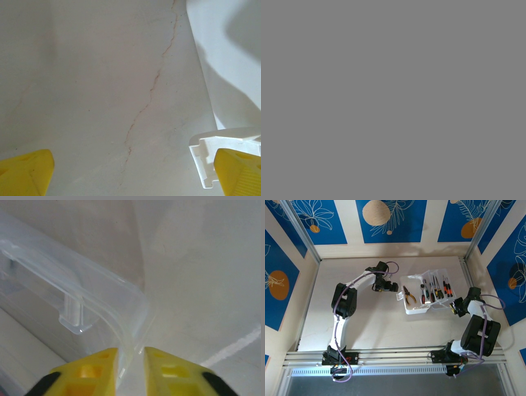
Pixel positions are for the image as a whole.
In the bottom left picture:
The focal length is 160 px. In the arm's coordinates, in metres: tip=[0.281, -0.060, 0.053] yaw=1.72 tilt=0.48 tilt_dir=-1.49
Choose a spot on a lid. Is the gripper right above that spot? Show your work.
Lid: pixel (82, 282)
Where the gripper would land: (155, 321)
Error right in the image: about -0.071 m
Error up in the image: about 0.023 m
Image right, in the arm's axes = (cos(yaw), sin(yaw)) = (cos(1.72), sin(1.72)) = (-0.149, 0.989)
Image up, in the arm's axes = (-sin(yaw), cos(yaw)) = (-0.989, -0.149)
Move = error right * image right + error up * image up = -0.071 * (-0.149, 0.989) + 0.023 * (-0.989, -0.149) = (-0.012, -0.074) m
New position = tip + move = (0.281, -0.060) + (-0.012, -0.074) = (0.269, -0.134) m
Length of the move = sqrt((-0.012)^2 + (-0.074)^2) = 0.075 m
Lined up (within 0.02 m)? 0.075 >= 0.02, so no
